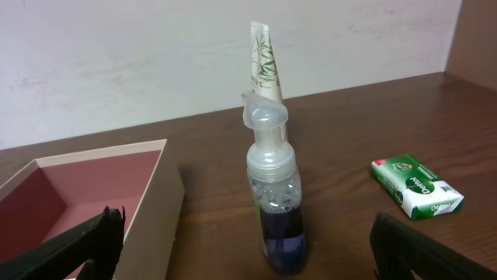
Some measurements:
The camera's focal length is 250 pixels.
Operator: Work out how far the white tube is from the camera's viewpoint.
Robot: It's about 11.3 inches away.
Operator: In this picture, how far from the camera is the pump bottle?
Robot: Roughly 7.9 inches.
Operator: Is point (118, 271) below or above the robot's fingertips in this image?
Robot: In the image, point (118, 271) is below the robot's fingertips.
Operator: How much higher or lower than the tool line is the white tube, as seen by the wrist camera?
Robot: 1.1 inches up in the tool frame.
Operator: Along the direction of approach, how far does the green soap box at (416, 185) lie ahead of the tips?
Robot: About 6.6 inches along the axis.
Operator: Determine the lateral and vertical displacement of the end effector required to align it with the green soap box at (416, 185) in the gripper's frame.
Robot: The gripper should go 7.7 inches right and 3.8 inches down.
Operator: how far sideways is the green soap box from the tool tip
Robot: For the green soap box: 7.7 inches right.
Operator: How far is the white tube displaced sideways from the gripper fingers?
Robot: My estimate is 0.8 inches right.
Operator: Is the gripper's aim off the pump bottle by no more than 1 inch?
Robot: no
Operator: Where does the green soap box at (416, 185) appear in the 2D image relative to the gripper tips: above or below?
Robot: The green soap box at (416, 185) appears above the gripper tips in the 2D image.
